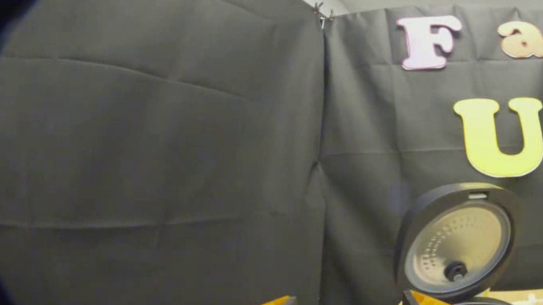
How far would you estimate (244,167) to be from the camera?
0.780 meters

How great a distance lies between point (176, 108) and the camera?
0.664 meters

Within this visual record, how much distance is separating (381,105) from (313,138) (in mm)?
311

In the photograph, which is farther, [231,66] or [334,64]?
[334,64]

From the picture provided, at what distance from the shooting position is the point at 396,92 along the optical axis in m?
0.897

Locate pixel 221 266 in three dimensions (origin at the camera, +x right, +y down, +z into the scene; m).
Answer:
(-0.161, 0.348, 0.647)

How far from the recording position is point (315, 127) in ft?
3.408

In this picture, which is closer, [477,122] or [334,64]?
[477,122]

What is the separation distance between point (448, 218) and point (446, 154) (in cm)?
54.3

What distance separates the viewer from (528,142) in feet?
1.751

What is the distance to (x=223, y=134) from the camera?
751 millimetres

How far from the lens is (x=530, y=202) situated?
0.503 meters

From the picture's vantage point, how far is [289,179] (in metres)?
0.883

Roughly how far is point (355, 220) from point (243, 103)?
0.612 meters

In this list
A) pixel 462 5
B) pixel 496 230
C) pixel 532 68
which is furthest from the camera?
pixel 462 5

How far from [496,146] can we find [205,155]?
934 mm

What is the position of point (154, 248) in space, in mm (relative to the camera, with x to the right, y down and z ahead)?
(-308, 250, 550)

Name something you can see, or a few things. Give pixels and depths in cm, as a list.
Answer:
- open rice cooker (460, 294): 30.0 cm
